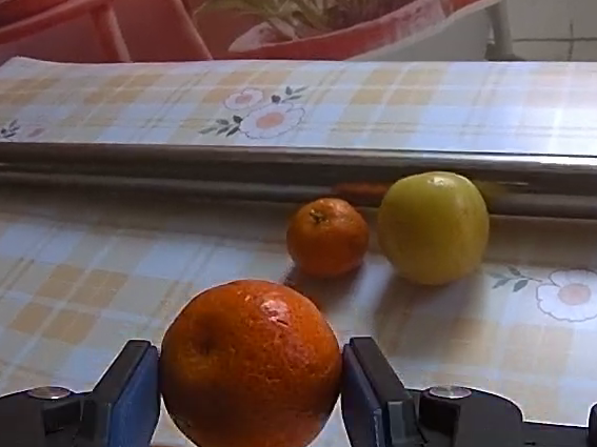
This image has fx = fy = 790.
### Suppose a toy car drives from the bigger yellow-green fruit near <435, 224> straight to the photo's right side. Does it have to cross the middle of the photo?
no

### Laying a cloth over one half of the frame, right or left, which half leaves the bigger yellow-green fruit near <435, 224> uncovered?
left

